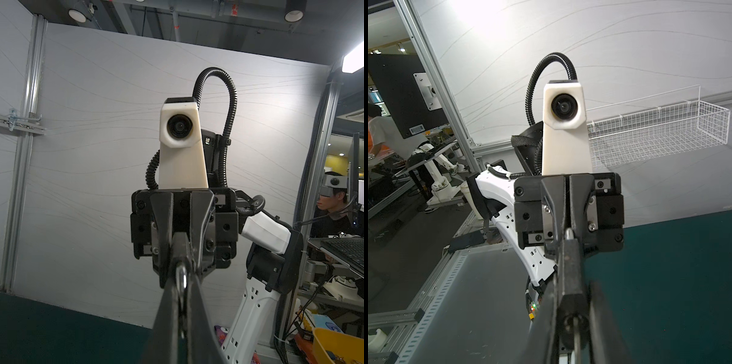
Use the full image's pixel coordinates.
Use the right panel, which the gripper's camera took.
Query: Give me the range from the camera to the padlock at (571, 310). Answer in cm. Round it. Tell me briefly.
Result: 7 cm.
